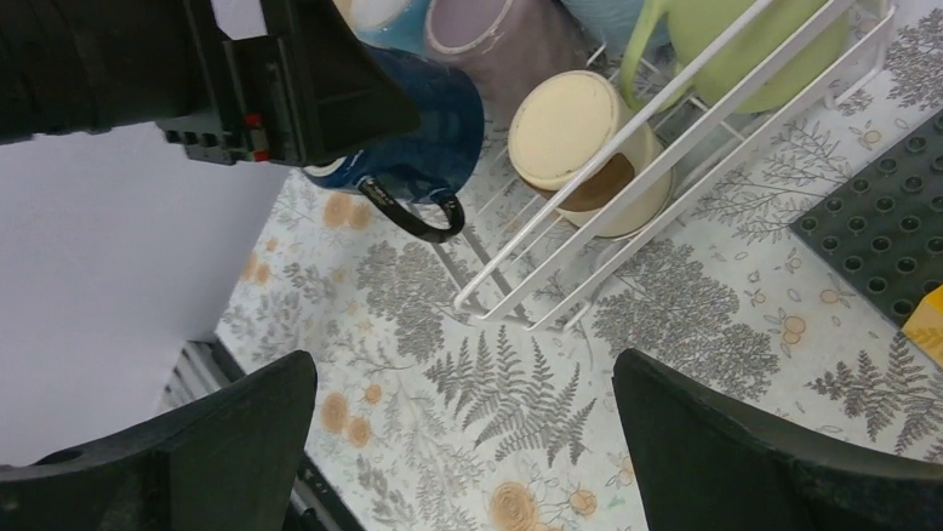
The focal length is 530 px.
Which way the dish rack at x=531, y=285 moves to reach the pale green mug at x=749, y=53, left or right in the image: right.
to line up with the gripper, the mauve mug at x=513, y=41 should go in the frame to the left.
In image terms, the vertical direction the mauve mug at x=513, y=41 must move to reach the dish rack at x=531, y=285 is down.
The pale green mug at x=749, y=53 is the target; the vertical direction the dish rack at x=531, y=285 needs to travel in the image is up.
